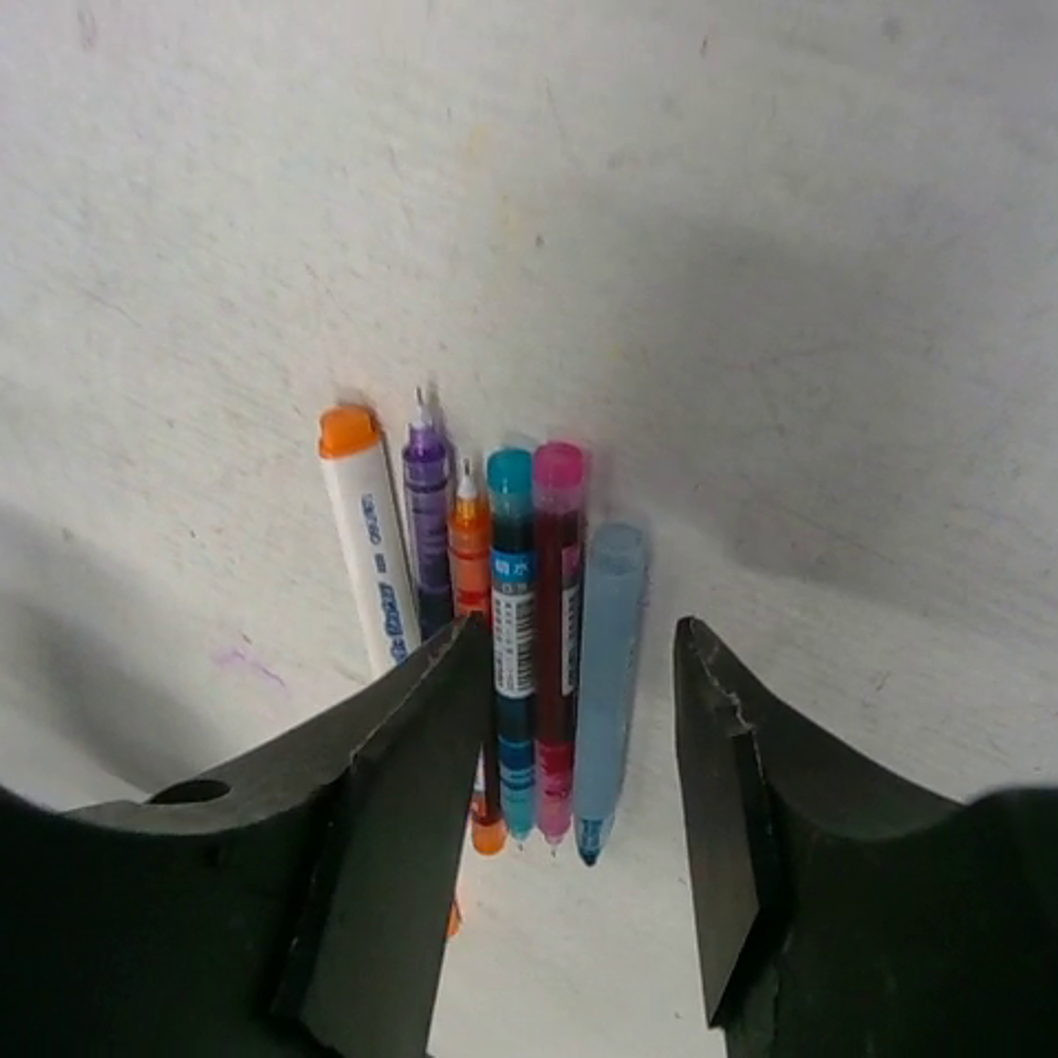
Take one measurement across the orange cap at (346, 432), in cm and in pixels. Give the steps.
Actual size ≈ 1.2 cm
Opposite edges: (320, 432), (380, 432)
Apparent size = 380 − 320 = 60 px
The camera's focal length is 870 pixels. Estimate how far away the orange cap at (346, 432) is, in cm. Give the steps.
Depth = focal length × actual size ÷ apparent size = 870 × 1.2 ÷ 60 = 17.4 cm
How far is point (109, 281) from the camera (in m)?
0.19
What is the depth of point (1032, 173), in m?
0.11
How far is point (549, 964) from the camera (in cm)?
27.4
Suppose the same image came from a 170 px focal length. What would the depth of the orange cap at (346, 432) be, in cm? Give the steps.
Depth = focal length × actual size ÷ apparent size = 170 × 1.2 ÷ 60 = 3.4 cm
